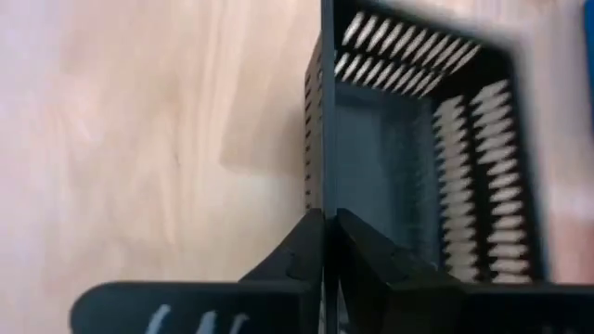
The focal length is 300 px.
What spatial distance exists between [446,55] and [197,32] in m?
0.141

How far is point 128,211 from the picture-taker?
0.489ft

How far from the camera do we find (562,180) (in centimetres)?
20.6

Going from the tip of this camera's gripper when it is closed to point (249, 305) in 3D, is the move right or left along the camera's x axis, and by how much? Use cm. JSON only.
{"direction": "left", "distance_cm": 1.6}

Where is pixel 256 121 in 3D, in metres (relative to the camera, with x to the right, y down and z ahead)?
(-0.024, -0.028, 0.172)

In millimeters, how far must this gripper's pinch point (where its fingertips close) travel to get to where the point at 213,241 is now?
73

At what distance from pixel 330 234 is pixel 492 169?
0.115 m

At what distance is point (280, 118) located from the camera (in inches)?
6.88

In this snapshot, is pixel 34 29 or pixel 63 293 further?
pixel 34 29

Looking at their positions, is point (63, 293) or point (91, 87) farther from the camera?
point (91, 87)

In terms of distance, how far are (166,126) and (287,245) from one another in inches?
4.65

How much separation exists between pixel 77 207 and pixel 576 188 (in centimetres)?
30.6

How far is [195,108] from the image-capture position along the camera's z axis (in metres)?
0.166

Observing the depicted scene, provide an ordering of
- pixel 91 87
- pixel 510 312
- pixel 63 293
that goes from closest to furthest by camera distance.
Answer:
pixel 510 312 < pixel 63 293 < pixel 91 87

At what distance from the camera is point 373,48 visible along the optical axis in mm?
156

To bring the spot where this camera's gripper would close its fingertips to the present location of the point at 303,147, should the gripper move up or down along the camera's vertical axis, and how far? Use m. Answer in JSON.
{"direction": "up", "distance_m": 0.032}

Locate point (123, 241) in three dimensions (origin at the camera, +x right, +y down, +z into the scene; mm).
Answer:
(-85, 35, 146)

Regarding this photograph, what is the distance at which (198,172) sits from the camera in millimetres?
160

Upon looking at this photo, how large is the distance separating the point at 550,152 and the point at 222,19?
0.238 meters

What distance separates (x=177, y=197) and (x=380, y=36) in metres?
0.131

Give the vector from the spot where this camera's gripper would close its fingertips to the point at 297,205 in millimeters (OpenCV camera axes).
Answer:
(-11, 1, 57)

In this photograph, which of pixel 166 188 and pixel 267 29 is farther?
pixel 267 29

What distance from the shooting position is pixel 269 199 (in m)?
0.164

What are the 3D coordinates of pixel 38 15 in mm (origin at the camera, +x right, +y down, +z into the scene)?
(-139, -83, 160)

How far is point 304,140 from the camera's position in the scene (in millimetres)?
169

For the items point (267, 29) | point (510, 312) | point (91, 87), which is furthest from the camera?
point (267, 29)

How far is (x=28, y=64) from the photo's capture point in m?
0.154
